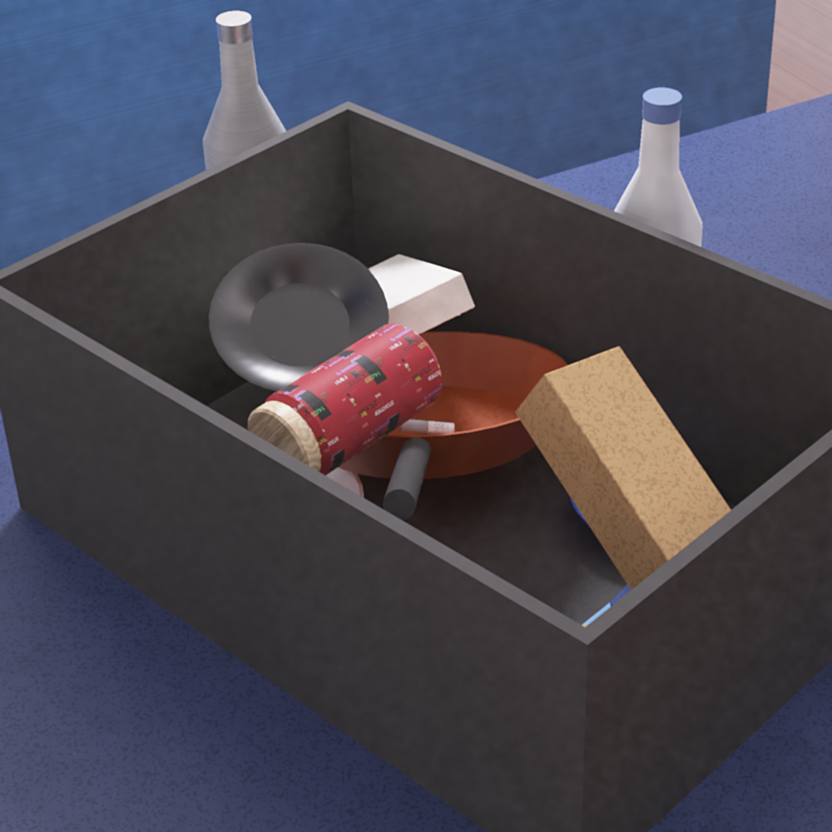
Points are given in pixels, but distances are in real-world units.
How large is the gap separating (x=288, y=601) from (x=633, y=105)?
1.139 metres

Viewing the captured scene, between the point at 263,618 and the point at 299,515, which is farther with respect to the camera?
the point at 263,618

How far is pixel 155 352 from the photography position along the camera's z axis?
1.554 m

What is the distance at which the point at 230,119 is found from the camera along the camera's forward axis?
63.35 inches

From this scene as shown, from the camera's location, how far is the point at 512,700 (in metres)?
1.133

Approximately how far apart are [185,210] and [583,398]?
42.2 cm

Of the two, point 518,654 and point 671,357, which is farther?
point 671,357

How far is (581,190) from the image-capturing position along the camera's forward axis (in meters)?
1.927

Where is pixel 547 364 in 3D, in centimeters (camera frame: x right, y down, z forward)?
(11.0, -4.3, 152.6)

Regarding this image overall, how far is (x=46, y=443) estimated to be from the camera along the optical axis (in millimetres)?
1434

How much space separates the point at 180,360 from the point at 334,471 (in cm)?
17.7

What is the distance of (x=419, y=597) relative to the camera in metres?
1.155

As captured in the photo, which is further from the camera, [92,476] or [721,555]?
[92,476]

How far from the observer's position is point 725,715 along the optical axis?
124.2cm

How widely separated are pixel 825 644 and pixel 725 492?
0.661 ft

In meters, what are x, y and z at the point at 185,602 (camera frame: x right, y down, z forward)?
(-0.174, 0.141, 1.388)

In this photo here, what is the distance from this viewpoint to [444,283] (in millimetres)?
1473
